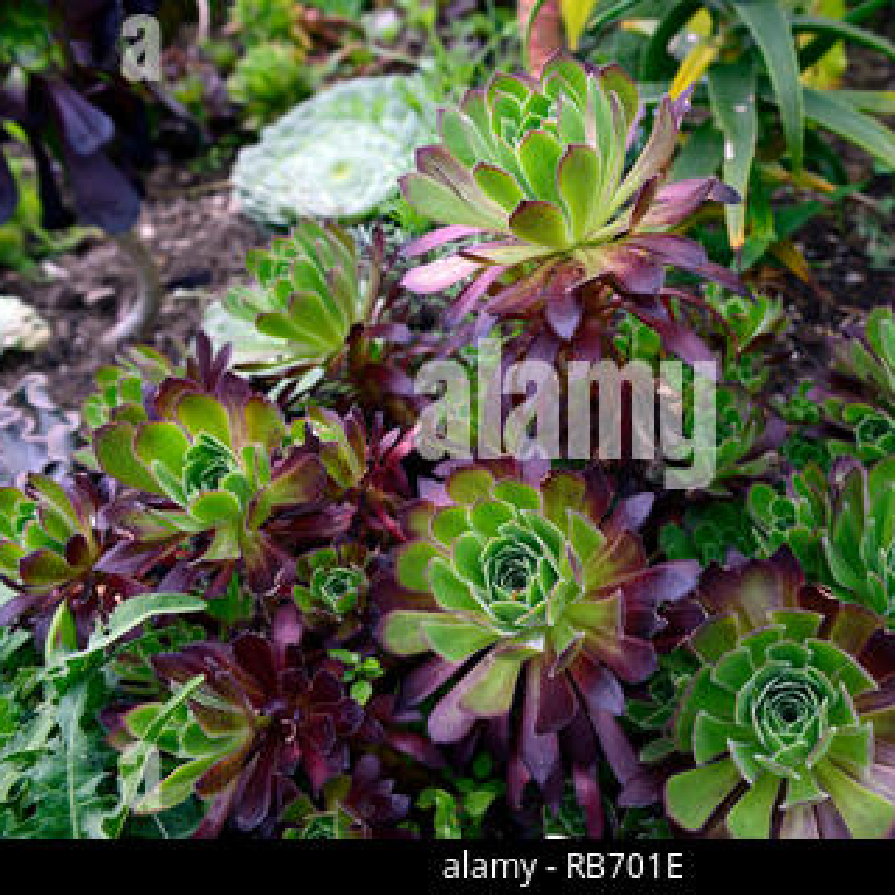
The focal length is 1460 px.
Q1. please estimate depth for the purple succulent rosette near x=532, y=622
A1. Approx. 747 mm

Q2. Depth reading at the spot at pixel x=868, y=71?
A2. Approx. 1304 mm

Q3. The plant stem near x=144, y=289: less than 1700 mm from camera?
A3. Yep

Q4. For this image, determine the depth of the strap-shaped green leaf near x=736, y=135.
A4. Approx. 970 mm

